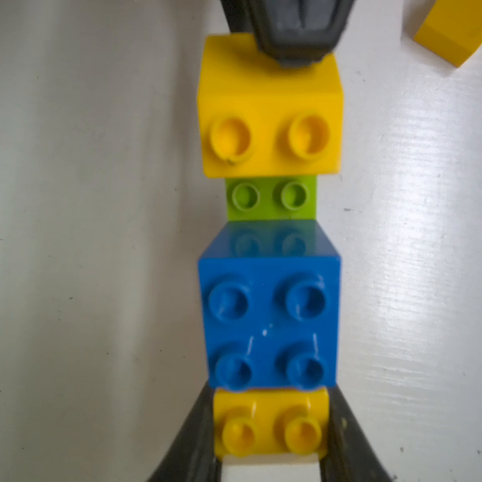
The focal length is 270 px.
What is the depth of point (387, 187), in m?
0.16
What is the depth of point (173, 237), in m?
0.16
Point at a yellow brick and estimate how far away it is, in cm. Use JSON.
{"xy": [268, 109], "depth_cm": 6.4}
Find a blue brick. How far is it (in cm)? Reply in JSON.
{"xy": [250, 320], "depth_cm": 6.9}
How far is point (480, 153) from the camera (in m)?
0.16
